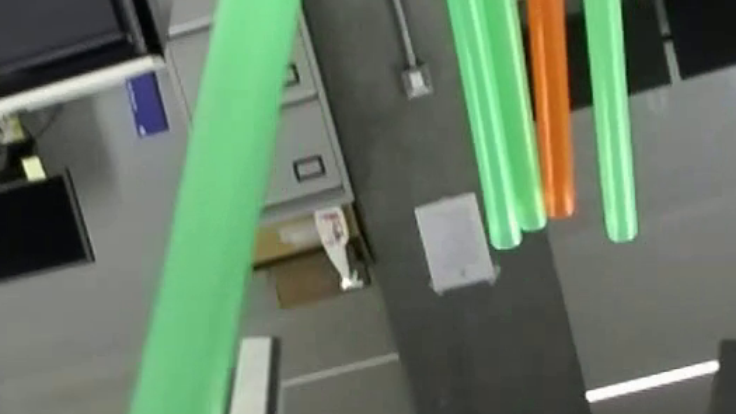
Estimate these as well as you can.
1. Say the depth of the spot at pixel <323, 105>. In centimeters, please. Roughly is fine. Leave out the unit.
306
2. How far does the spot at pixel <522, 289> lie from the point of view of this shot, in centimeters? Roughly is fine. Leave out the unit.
320
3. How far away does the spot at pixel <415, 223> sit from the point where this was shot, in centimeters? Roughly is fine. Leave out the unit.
316
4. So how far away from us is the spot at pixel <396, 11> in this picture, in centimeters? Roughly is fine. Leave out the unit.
307
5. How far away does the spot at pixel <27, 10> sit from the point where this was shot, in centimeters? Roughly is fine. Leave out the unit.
286
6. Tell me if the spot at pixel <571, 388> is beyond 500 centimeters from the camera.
Nope
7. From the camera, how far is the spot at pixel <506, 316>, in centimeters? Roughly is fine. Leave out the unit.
321
